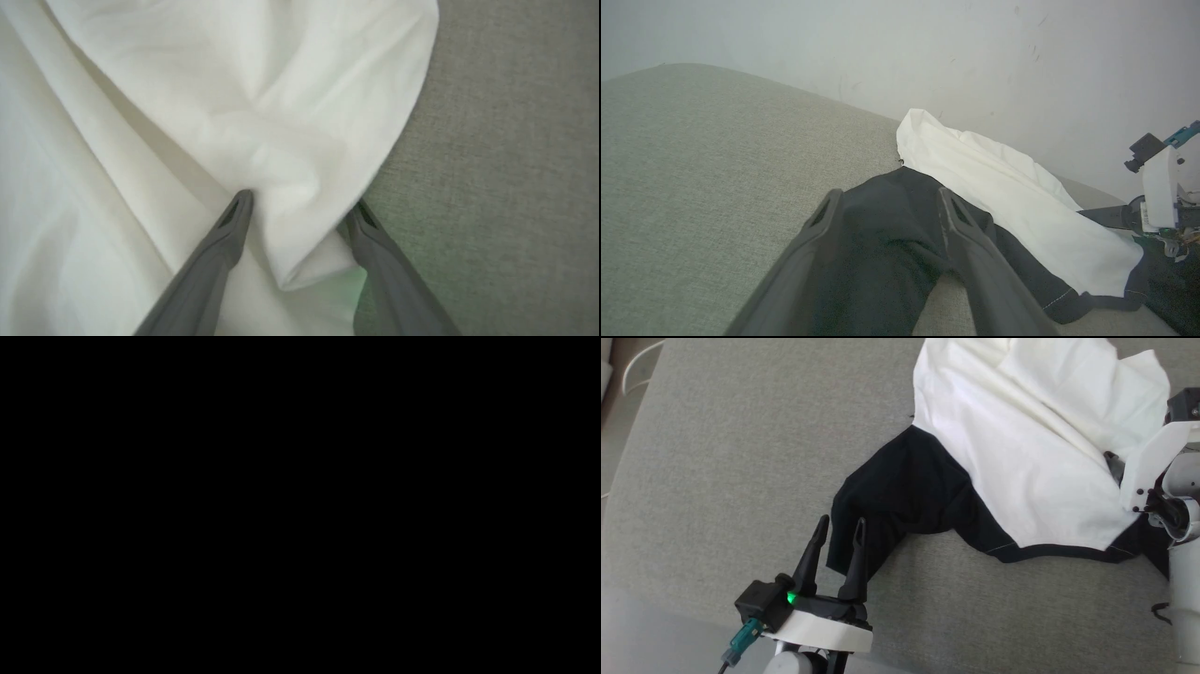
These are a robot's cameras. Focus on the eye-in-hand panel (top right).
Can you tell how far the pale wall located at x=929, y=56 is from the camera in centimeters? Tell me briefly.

Approximately 51.9cm.

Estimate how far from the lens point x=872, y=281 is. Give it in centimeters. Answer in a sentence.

That's 14.2cm.

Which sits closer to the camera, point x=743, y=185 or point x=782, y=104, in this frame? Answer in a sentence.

That's point x=743, y=185.

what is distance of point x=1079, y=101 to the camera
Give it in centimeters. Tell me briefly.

Close to 56.5cm.

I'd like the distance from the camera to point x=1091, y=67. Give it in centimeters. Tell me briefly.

Approximately 52.2cm.

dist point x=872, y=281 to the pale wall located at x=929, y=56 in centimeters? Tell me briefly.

Straight line: 49.7cm.

